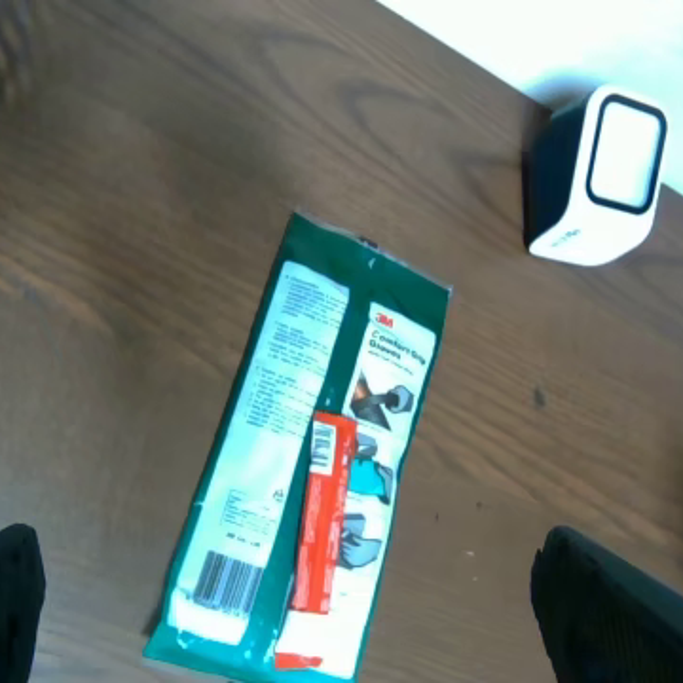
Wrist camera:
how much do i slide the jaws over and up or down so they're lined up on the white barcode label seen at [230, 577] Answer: 32 mm left / 215 mm down.
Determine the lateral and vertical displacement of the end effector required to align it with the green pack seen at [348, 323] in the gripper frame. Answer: 44 mm right / 106 mm down.
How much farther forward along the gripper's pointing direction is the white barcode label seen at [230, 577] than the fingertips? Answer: 197 mm.
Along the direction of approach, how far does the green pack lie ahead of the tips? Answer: 323 mm.
